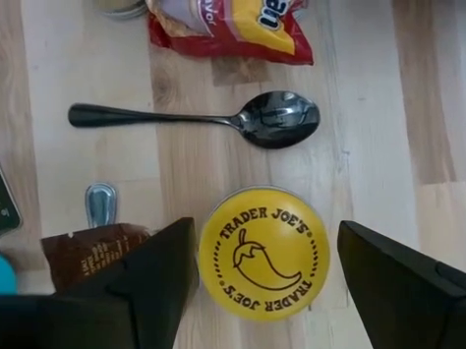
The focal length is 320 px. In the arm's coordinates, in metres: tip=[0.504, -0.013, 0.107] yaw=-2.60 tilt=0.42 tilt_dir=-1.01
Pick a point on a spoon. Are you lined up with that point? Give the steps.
Spoon: at (278, 119)
Going straight down, the gripper lands at: (267, 232)
Gap right in the picture ≈ 0.015 m
Gap up in the picture ≈ 0.063 m
Picture right, in the arm's axes = (cos(yaw), sin(yaw)) = (cos(-2.60), sin(-2.60)) = (-0.857, -0.516)
Picture up, in the arm's axes = (-sin(yaw), cos(yaw)) = (0.516, -0.857)
Move = gap right × picture right + gap up × picture up = 0.015 × (-0.857, -0.516) + 0.063 × (0.516, -0.857) = (0.020, -0.062) m
New position = tip + move = (0.504, -0.013) + (0.020, -0.062) = (0.524, -0.075) m
Distance to move = √(0.020² + (-0.062)²) = 0.065 m
Lined up (within 0.02 m)? 0.065 ≥ 0.02, so no
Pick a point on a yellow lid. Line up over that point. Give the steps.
Yellow lid: at (264, 249)
Going straight down, the gripper lands at: (267, 232)
Gap right in the picture ≈ 0.000 m
Gap up in the picture ≈ -0.006 m
Picture right, in the arm's axes = (cos(yaw), sin(yaw)) = (cos(-2.60), sin(-2.60)) = (-0.857, -0.516)
Picture up, in the arm's axes = (-sin(yaw), cos(yaw)) = (0.516, -0.857)
Move = gap right × picture right + gap up × picture up = 0.000 × (-0.857, -0.516) + (-0.006) × (0.516, -0.857) = (-0.003, 0.005) m
New position = tip + move = (0.504, -0.013) + (-0.003, 0.005) = (0.501, -0.008) m
Distance to move = √((-0.003)² + 0.005²) = 0.006 m
Already lined up (within 0.02 m)? 0.006 < 0.02, so yes
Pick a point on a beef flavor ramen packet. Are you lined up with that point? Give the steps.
Beef flavor ramen packet: at (200, 28)
Going straight down, the gripper lands at: (267, 232)
Gap right in the picture ≈ -0.035 m
Gap up in the picture ≈ 0.115 m
Picture right, in the arm's axes = (cos(yaw), sin(yaw)) = (cos(-2.60), sin(-2.60)) = (-0.857, -0.516)
Picture up, in the arm's axes = (-sin(yaw), cos(yaw)) = (0.516, -0.857)
Move = gap right × picture right + gap up × picture up = -0.035 × (-0.857, -0.516) + 0.115 × (0.516, -0.857) = (0.089, -0.080) m
New position = tip + move = (0.504, -0.013) + (0.089, -0.080) = (0.593, -0.093) m
Distance to move = √(0.089² + (-0.080)²) = 0.120 m
Lined up (within 0.02 m)? 0.120 ≥ 0.02, so no
